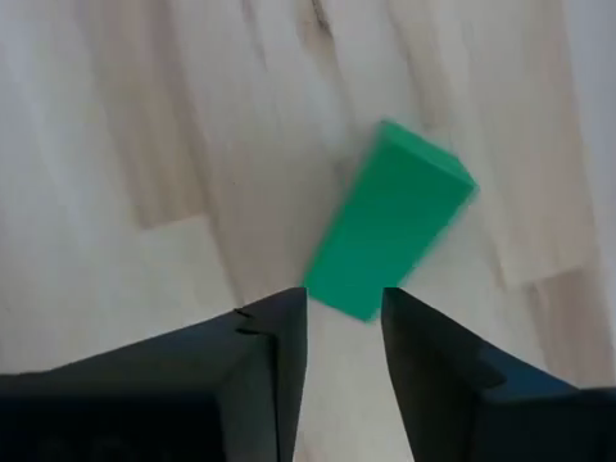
1. I'm checking: the green block seen at (388, 220) further than 3.2 in from the camera? Answer yes or no.
yes
2. Distance, the green block seen at (388, 220) to the point at (506, 171)?
approx. 2.0 in
3. i need the depth for the point at (125, 168)
approx. 5.3 in
4. What's the camera depth reading for the point at (521, 270)?
approx. 6.0 in
5. Check: the point at (506, 171) nearer than 10 in to camera? Answer yes or no.
yes
6. What's the range from the camera to the point at (512, 335)?
approx. 6.1 in
